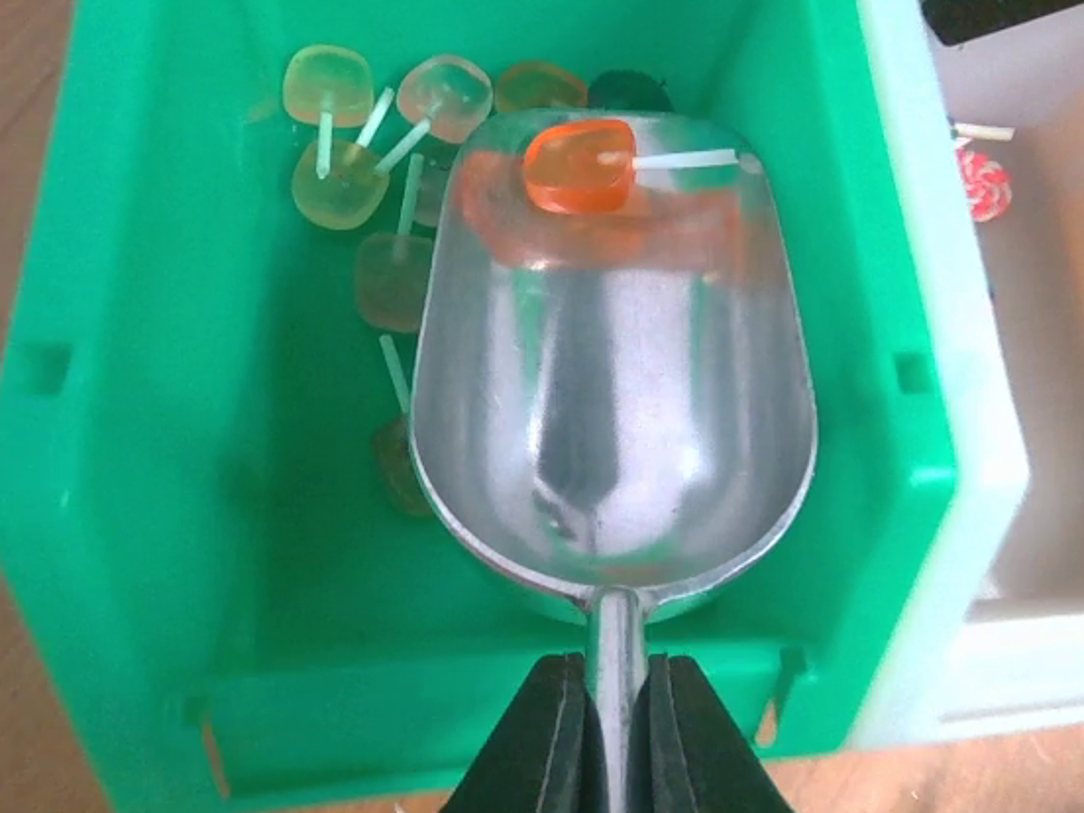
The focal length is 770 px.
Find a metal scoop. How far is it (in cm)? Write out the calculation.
Pixel: (613, 417)
Edge pixels: (427, 492), (793, 515)
Apparent size = sqrt((793 - 427)^2 + (515 - 492)^2) = 367 px
True size ≈ 5.4 cm
Depth = focal length * true size / apparent size = 770 * 5.4 / 367 = 11.3 cm
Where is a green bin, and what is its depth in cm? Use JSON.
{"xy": [260, 641], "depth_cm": 15.4}
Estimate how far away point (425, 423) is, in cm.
12.0
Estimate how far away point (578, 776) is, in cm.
7.5
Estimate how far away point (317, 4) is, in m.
0.173
